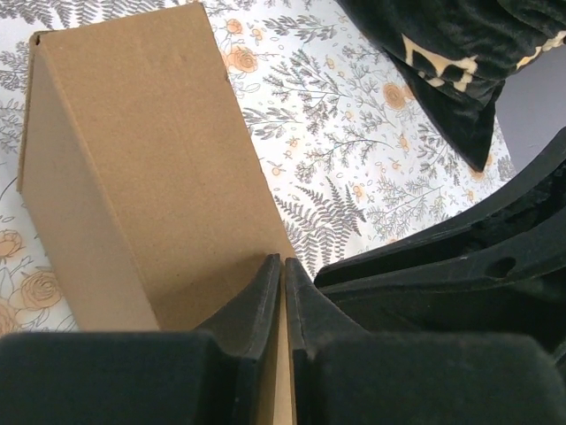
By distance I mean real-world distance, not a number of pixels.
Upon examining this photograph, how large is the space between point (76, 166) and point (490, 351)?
14.5 centimetres

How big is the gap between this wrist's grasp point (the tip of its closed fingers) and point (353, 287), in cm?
3.0

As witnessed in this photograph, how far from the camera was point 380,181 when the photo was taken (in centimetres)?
46.6

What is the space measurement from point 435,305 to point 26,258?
272 millimetres

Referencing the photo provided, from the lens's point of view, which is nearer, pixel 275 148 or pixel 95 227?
pixel 95 227

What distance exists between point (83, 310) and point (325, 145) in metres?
0.29

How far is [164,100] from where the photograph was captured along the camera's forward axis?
140 millimetres

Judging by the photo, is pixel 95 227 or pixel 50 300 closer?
pixel 95 227

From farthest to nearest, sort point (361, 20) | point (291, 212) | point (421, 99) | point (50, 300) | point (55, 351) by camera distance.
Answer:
point (421, 99)
point (361, 20)
point (291, 212)
point (50, 300)
point (55, 351)

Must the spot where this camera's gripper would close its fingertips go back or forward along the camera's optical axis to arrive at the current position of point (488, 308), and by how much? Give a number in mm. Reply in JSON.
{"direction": "back", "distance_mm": 20}

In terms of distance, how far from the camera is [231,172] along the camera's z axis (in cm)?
14.9

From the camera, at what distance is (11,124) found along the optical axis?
0.28m

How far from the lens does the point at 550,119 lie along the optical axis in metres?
0.63

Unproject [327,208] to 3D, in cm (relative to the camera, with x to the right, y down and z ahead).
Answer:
(4.9, -0.4, 41.5)

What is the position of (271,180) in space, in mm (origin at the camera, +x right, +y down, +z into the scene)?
(-12, -33, 386)

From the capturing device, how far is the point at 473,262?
0.415 ft

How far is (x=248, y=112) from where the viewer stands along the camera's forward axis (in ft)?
1.28

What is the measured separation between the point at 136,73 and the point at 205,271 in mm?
75

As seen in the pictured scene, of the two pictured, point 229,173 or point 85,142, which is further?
point 229,173

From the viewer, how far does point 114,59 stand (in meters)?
0.13

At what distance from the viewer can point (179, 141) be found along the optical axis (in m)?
0.14

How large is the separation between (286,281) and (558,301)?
0.08 metres

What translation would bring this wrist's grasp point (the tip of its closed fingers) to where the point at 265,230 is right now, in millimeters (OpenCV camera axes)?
(-7, -13, 4)

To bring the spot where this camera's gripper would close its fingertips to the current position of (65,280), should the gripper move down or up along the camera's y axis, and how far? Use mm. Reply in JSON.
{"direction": "down", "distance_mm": 24}

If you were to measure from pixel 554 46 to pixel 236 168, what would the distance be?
2.131ft

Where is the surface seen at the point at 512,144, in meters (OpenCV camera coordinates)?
(0.423, -0.125, 0.690)

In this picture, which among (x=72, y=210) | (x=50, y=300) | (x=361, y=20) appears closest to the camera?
(x=72, y=210)
